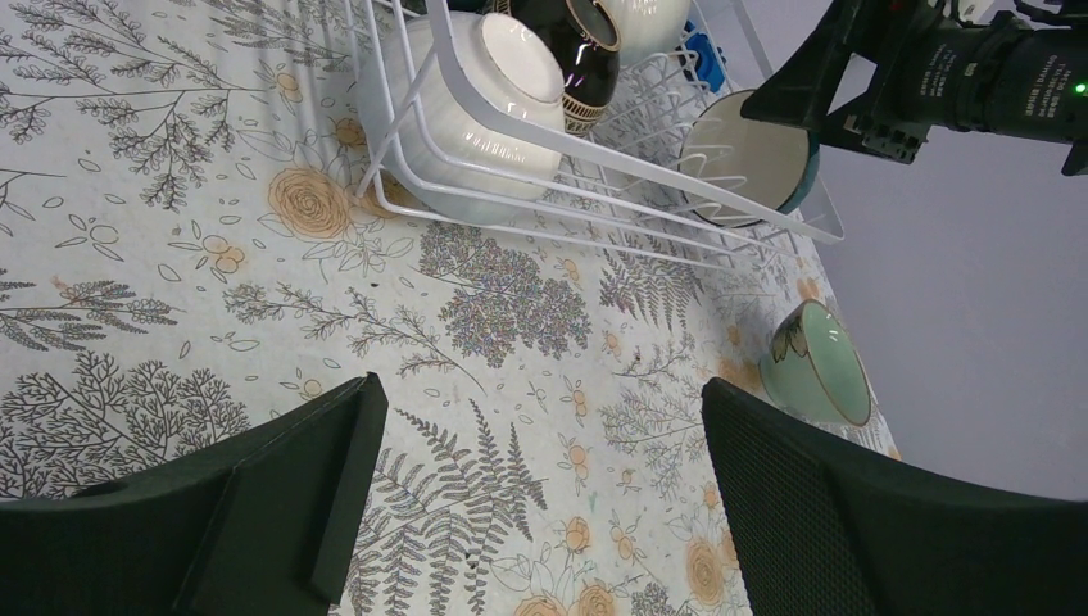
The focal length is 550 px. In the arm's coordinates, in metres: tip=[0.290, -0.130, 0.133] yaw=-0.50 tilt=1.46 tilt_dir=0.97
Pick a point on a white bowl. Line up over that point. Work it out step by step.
White bowl: at (511, 69)
Where the gripper would land: (346, 475)
Gap right in the picture ≈ 0.007 m
Gap up in the picture ≈ 0.175 m
Picture right, in the arm's axes = (cos(yaw), sin(yaw)) = (cos(-0.50), sin(-0.50)) = (0.878, -0.479)
Picture up, in the arm's axes = (-sin(yaw), cos(yaw)) = (0.479, 0.878)
Move = gap right × picture right + gap up × picture up = 0.007 × (0.878, -0.479) + 0.175 × (0.479, 0.878) = (0.090, 0.150) m
Goal = tip + move = (0.290, -0.130) + (0.090, 0.150) = (0.380, 0.020) m
Distance to move = √(0.090² + 0.150²) = 0.175 m
Lined up to begin with (within 0.02 m)? 0.175 ≥ 0.02, so no
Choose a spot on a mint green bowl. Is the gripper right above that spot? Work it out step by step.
Mint green bowl: at (810, 366)
Where the gripper would land: (346, 475)
Gap right in the picture ≈ 0.349 m
Gap up in the picture ≈ 0.138 m
Picture right, in the arm's axes = (cos(yaw), sin(yaw)) = (cos(-0.50), sin(-0.50)) = (0.878, -0.479)
Picture up, in the arm's axes = (-sin(yaw), cos(yaw)) = (0.479, 0.878)
Move = gap right × picture right + gap up × picture up = 0.349 × (0.878, -0.479) + 0.138 × (0.479, 0.878) = (0.373, -0.046) m
Goal = tip + move = (0.290, -0.130) + (0.373, -0.046) = (0.663, -0.176) m
Distance to move = √(0.373² + (-0.046)²) = 0.376 m
Lined up (within 0.02 m)? 0.376 ≥ 0.02, so no
